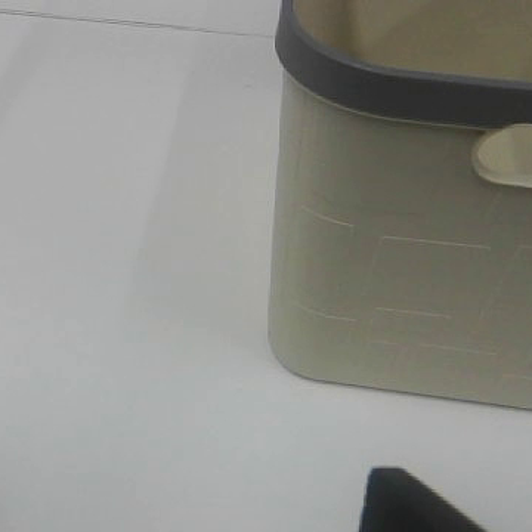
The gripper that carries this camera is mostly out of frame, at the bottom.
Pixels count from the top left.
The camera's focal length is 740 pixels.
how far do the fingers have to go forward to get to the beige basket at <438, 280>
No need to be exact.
22 cm
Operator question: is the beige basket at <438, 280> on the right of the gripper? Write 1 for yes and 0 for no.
1
